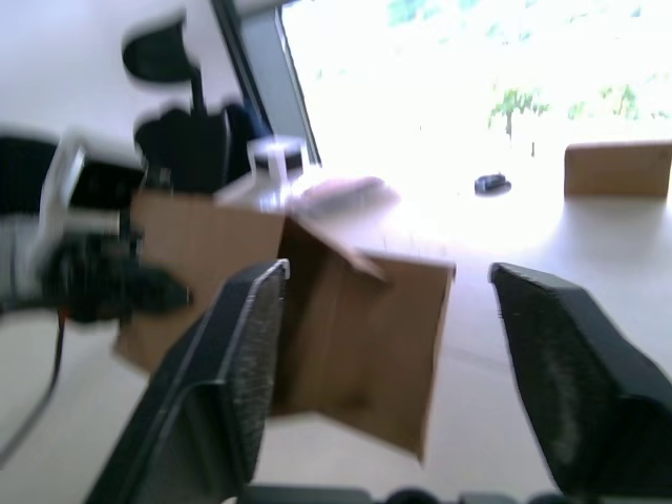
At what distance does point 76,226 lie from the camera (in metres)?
0.22

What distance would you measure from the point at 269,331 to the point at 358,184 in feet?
1.96

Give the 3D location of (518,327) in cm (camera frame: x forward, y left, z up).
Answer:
(8.8, -3.9, -1.7)

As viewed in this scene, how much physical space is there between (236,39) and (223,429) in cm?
99.8

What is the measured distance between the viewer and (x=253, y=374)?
73 millimetres

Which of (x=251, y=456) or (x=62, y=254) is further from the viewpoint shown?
(x=62, y=254)

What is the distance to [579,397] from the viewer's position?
0.07 m

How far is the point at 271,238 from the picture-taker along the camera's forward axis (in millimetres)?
172

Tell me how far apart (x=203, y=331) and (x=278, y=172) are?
25.71 inches

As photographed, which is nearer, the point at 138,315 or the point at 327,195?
the point at 138,315

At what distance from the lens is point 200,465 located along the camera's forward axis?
6.3cm

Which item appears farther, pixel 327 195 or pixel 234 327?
pixel 327 195

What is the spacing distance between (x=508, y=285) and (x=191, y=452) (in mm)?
75

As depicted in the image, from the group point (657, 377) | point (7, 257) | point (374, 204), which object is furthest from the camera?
point (374, 204)

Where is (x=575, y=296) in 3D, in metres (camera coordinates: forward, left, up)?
(0.075, -0.045, -0.009)

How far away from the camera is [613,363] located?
0.203 ft

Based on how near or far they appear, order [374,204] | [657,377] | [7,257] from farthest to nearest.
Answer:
1. [374,204]
2. [7,257]
3. [657,377]

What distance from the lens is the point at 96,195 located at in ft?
0.74

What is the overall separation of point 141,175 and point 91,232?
4.2 cm

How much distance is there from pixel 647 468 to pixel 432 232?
45.7 centimetres

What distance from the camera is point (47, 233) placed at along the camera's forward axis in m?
0.22

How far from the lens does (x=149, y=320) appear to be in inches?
8.77

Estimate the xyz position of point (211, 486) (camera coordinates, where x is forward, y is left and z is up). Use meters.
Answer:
(0.066, 0.020, -0.038)
